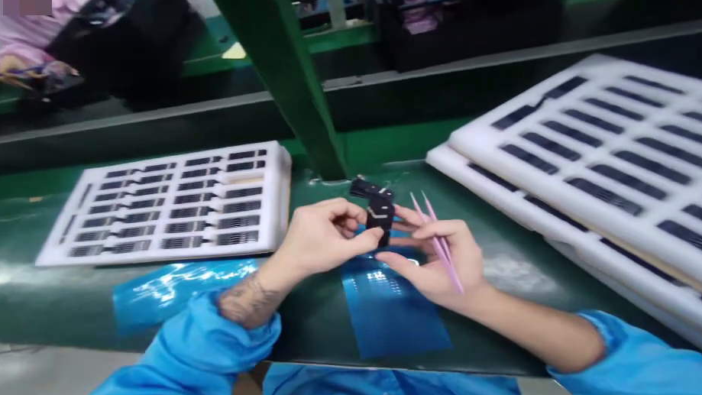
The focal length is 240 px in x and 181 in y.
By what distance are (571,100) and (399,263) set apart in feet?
1.18

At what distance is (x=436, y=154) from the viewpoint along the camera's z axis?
366 mm

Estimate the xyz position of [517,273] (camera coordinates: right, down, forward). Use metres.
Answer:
(0.213, 0.131, 0.314)

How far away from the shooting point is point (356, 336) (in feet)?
0.94

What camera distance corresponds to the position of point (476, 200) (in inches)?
15.23

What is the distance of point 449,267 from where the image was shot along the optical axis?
0.724ft

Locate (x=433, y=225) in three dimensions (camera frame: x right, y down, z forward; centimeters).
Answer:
(7.5, 3.5, 22.3)

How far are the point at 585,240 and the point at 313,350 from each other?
1.223ft

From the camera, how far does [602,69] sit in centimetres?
36.4

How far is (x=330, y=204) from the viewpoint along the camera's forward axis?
0.819ft

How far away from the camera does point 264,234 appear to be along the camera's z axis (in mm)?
329

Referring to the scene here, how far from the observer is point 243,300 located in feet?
0.76

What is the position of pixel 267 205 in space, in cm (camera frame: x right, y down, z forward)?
(-12.8, 1.6, 35.7)

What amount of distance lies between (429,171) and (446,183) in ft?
0.13

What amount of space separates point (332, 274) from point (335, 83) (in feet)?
1.86

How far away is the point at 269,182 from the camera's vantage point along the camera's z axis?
0.38 meters
